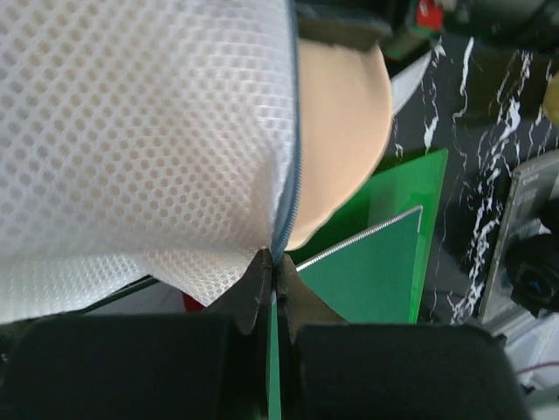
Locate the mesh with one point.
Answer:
[141,149]

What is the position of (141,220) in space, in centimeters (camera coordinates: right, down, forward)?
(-5.1, 0.3, 12.5)

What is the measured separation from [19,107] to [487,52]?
355 mm

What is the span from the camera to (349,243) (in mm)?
249

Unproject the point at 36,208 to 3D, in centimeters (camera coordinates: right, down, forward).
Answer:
(-7.7, -0.1, 10.6)

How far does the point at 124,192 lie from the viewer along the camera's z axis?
4.62 inches

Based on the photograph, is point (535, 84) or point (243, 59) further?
point (535, 84)

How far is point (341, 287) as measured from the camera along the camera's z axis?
0.261 meters

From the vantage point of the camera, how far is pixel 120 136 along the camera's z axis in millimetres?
109

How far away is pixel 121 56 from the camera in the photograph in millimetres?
100

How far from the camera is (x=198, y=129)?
117 mm

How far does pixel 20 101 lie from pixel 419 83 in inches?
10.95

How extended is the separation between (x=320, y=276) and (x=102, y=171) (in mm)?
169

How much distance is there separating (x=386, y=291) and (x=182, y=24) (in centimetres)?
26.6

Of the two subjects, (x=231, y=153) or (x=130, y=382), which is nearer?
(x=130, y=382)

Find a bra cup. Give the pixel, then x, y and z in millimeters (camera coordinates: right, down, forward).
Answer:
(341,131), at (24, -33, 136)

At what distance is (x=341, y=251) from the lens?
0.248 meters

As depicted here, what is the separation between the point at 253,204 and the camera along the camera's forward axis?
135 millimetres

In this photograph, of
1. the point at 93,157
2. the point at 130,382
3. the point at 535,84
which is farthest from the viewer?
the point at 535,84
